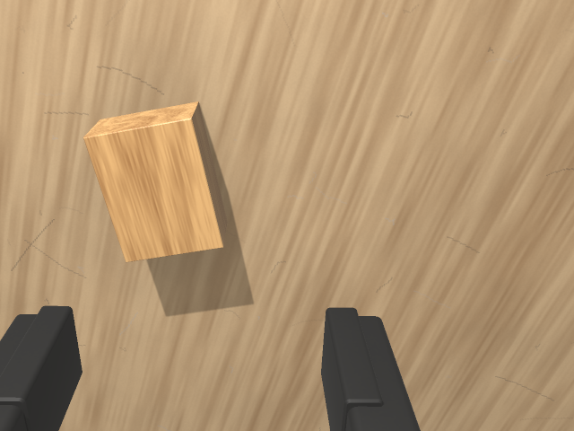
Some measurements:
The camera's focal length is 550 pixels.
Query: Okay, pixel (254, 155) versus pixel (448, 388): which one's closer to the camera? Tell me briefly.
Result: pixel (254, 155)
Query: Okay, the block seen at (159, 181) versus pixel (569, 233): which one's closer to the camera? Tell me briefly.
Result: the block seen at (159, 181)
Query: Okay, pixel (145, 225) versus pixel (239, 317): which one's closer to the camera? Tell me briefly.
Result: pixel (145, 225)
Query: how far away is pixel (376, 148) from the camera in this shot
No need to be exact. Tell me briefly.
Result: Estimated at 26 centimetres.
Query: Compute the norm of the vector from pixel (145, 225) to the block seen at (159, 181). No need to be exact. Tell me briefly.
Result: Estimated: 2 centimetres.
